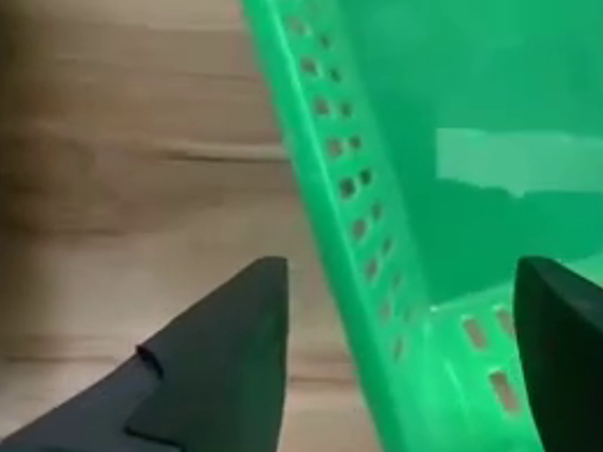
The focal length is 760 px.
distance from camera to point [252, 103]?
7.2 inches.
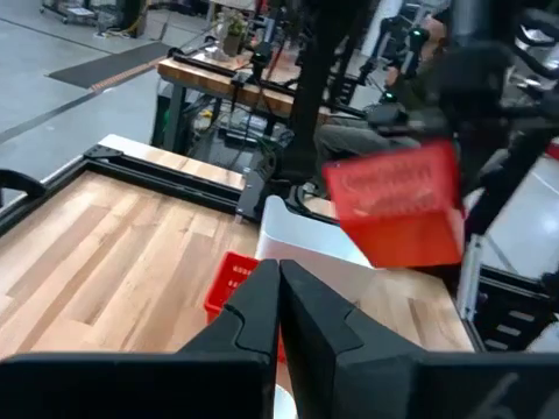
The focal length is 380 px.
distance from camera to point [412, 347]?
2.5 inches.
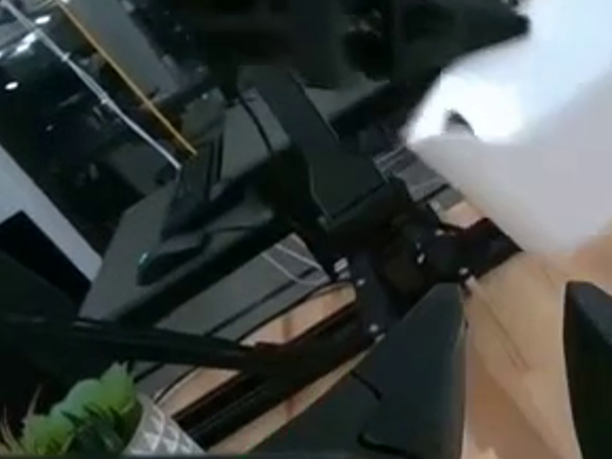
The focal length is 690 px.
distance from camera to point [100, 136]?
149.8 inches.
